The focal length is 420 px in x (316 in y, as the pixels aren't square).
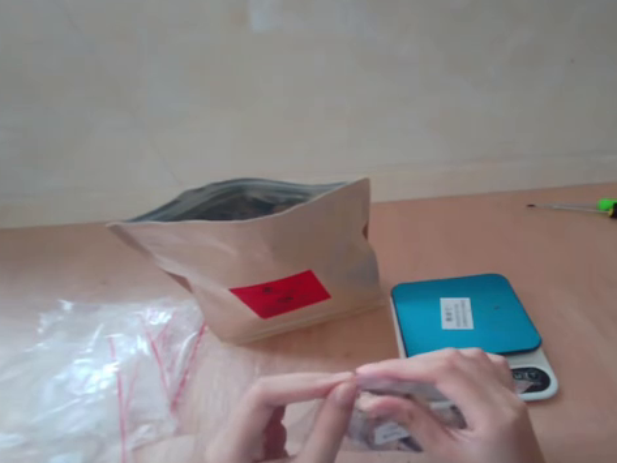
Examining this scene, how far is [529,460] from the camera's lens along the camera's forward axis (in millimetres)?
168

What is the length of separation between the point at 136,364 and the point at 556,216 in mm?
550

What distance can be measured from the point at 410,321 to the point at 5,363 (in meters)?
0.373

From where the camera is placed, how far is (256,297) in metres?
0.344

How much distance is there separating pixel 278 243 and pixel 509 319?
0.242m

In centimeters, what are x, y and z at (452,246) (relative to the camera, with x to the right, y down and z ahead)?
(18.5, 2.4, 51.5)

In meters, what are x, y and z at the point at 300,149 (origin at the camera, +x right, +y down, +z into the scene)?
(-0.005, -0.136, 0.566)

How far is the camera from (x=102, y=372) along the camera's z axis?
0.405 meters

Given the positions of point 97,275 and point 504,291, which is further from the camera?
point 97,275

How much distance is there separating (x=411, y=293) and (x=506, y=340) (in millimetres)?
116

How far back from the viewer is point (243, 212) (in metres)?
0.346

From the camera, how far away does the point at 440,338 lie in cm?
36.0

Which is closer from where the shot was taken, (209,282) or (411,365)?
(411,365)

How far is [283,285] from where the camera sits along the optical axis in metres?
0.337

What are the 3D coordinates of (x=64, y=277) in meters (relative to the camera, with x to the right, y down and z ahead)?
(-0.300, 0.082, 0.602)

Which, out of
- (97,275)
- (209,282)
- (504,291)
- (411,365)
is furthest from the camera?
(97,275)

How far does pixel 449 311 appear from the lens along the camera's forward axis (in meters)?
0.385

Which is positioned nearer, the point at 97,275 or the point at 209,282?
the point at 209,282

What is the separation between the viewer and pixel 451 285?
0.418m

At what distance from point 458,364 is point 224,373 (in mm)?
282

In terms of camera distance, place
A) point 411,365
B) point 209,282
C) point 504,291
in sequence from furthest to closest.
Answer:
point 504,291 > point 209,282 > point 411,365

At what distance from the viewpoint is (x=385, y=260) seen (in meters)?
0.519

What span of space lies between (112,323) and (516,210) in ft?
1.721
